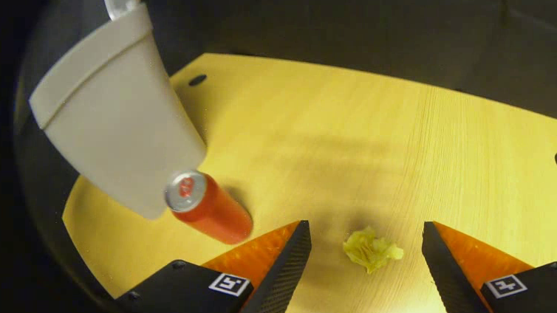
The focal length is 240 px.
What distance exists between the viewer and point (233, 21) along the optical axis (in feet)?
1.50

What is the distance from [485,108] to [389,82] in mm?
228

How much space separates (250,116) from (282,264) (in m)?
0.38

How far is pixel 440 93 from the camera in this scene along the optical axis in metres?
0.39

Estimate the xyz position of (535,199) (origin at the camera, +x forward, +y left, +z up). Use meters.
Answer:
(0.204, -0.405, -0.103)

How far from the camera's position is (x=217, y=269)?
0.329 ft

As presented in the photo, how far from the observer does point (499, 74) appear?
29.2cm

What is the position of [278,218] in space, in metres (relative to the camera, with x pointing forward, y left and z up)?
(0.313, 0.005, -0.096)

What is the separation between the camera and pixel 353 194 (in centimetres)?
31.4

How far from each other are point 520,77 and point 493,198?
313 millimetres

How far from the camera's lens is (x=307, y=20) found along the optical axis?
1.395ft

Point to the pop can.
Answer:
[208, 208]

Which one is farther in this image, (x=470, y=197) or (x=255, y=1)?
(x=255, y=1)

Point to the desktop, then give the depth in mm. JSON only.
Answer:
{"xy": [400, 145], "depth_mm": 348}

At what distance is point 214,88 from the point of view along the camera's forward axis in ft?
1.75

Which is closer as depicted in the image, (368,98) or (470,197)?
(470,197)

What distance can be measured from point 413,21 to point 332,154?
324 millimetres

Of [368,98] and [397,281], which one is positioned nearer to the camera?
[397,281]

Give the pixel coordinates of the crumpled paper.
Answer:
(372, 249)

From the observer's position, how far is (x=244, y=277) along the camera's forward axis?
0.307 feet
